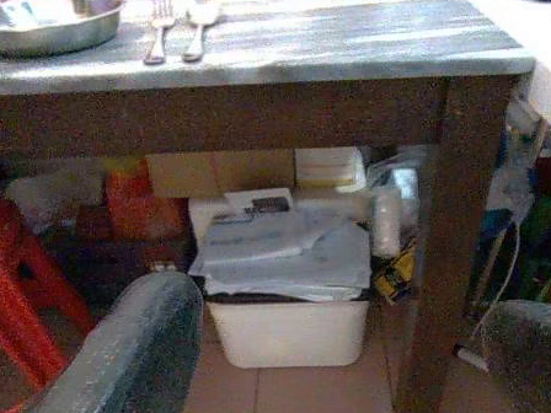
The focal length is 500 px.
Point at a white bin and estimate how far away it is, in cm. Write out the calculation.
Pixel: (289, 327)
Edges: (218, 334), (363, 334)
Apparent size = 363 − 218 = 145 px
Physical size ≈ 29.2 cm
Depth = focal length × physical size / apparent size = 500 × 29.2 / 145 = 100.7 cm
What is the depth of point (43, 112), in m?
0.480
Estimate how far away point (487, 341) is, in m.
0.107
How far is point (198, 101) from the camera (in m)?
0.468
